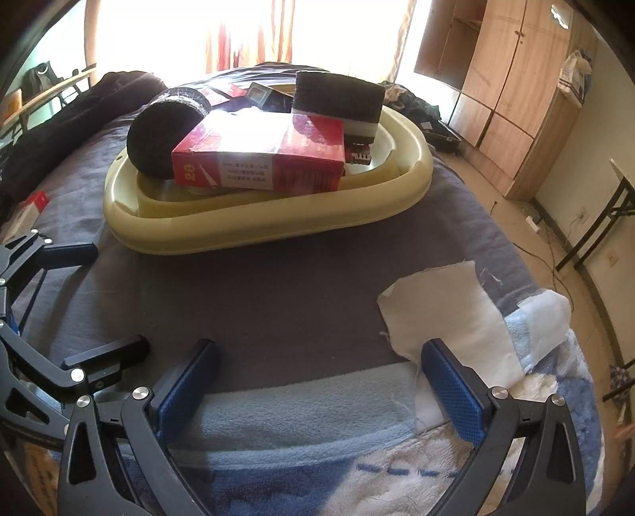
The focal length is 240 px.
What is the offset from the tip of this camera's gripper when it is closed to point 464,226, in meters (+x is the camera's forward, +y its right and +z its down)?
(0.018, 0.100, -0.068)

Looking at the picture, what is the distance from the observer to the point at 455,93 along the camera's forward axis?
122.4 centimetres

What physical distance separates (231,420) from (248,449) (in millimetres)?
12

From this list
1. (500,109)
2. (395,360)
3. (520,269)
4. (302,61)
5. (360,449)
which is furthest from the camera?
(302,61)

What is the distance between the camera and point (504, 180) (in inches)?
44.24

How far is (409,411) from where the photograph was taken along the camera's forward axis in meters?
0.08

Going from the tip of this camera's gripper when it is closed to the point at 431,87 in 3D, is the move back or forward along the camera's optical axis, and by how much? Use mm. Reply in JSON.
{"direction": "forward", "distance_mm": 1251}

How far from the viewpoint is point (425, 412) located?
0.250 feet

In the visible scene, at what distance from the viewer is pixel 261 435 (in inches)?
2.70

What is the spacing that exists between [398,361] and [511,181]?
161.0 cm

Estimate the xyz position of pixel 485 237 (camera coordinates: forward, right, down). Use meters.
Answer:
(0.142, 0.116, -0.024)

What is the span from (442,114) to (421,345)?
2021mm

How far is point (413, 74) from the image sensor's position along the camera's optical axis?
51.58 inches

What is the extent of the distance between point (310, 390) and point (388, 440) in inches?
1.36

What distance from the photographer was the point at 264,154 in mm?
92

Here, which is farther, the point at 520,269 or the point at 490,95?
the point at 490,95

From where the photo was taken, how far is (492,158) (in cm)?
115.1

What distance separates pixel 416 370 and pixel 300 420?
0.05 m

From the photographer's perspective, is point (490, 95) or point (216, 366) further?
point (490, 95)

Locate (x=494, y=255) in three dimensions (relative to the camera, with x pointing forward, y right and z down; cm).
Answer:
(13.2, 11.6, -1.1)

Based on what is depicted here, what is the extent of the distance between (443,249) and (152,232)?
149 millimetres

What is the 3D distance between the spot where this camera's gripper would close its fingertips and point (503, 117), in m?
1.71

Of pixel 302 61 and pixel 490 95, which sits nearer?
pixel 490 95

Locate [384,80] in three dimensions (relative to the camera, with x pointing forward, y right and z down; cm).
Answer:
(135.3, 48.3, -139.7)

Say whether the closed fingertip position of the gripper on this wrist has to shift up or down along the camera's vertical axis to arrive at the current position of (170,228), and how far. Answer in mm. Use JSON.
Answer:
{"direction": "up", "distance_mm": 53}

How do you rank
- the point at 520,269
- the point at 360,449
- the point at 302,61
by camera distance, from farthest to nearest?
the point at 302,61 → the point at 520,269 → the point at 360,449

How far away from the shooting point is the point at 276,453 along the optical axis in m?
0.07
